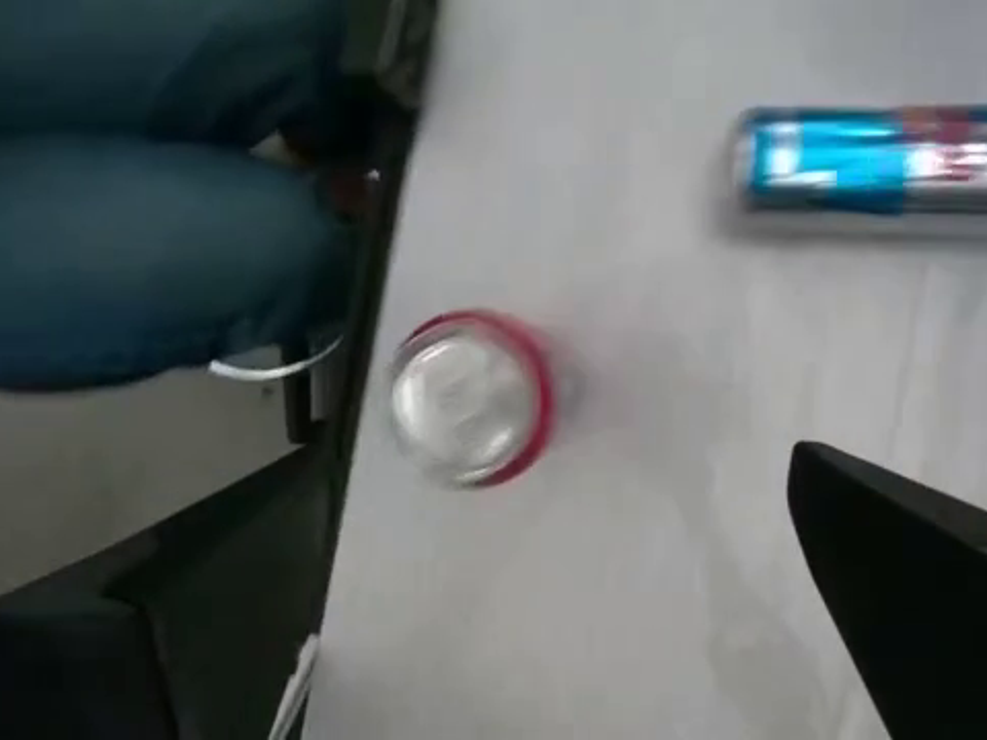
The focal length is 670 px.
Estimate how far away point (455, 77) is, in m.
0.355
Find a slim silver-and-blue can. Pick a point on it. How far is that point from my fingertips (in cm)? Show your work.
Where the fingertips would meet: pixel (568, 483), depth ≈ 10.9 cm
Slim silver-and-blue can: pixel (948, 171), depth ≈ 25.8 cm
Forward = object depth − fingertip depth = 25.8 − 10.9 = 14.9 cm
Right of the fingertips ≈ 16.4 cm
Down from the fingertips ≈ -9.6 cm
Straight-line distance = √(forward² + right² + down²) = √(14.9² + 16.4² + (-9.6)²) = 24.1 cm
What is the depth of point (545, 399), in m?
0.232
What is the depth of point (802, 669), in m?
0.319
